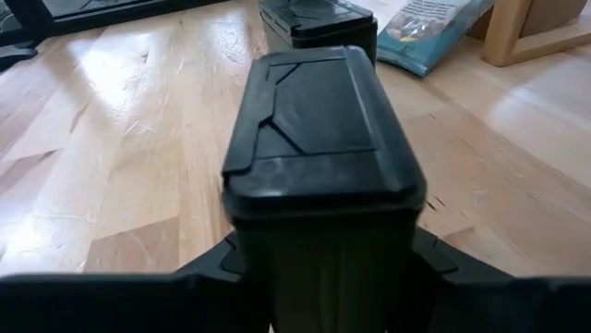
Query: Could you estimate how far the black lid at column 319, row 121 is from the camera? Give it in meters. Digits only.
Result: 0.062
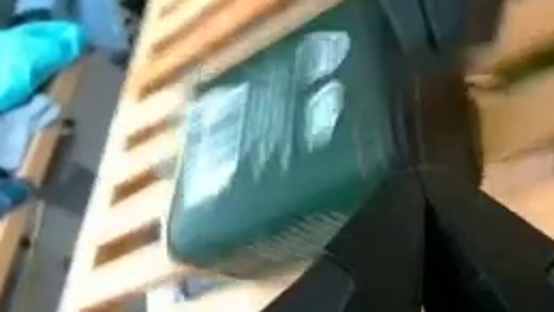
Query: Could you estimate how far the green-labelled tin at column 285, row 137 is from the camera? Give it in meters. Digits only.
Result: 0.159
